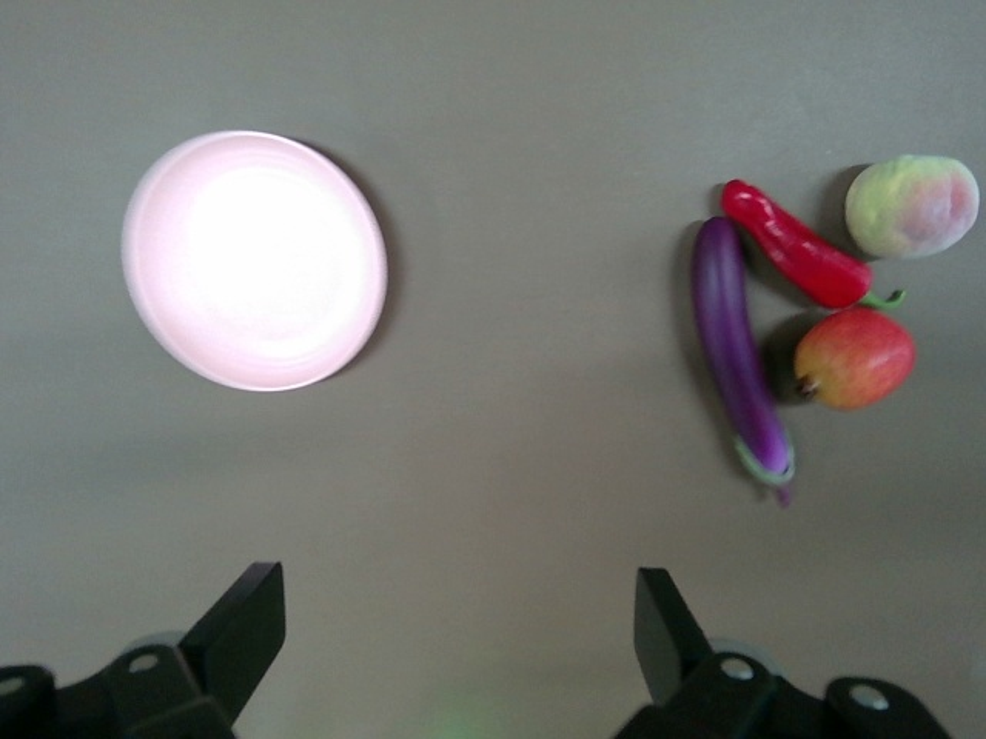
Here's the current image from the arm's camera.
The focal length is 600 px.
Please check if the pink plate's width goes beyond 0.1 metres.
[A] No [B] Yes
B
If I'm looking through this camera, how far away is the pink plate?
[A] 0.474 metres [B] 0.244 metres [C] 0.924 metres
A
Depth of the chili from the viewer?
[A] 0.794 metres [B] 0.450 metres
B
